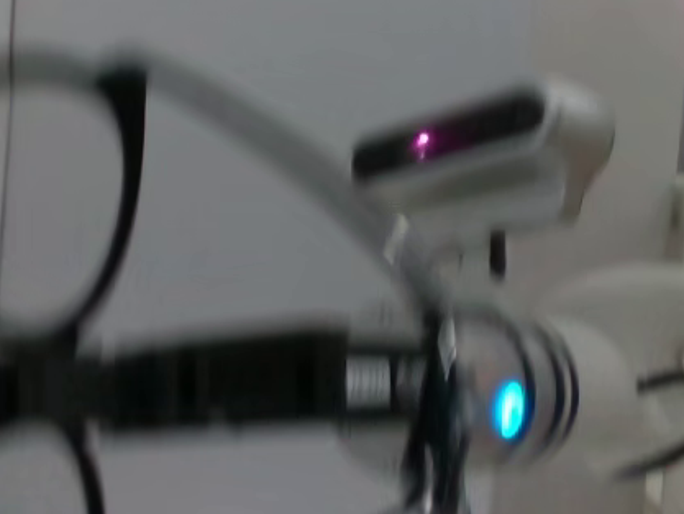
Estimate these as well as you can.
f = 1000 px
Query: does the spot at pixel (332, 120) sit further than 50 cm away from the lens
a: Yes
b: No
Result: a
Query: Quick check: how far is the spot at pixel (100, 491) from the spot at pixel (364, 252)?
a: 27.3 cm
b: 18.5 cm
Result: a
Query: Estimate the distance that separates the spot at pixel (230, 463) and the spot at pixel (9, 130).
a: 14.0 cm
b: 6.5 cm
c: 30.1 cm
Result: c
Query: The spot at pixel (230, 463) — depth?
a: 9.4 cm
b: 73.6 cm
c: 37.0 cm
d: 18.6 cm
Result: b
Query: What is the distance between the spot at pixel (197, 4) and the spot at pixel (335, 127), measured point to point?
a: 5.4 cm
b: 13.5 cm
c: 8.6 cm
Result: b
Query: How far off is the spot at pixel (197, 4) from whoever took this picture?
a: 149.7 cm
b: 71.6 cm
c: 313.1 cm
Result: b
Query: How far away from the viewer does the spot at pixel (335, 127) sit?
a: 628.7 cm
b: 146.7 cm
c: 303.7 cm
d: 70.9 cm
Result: d
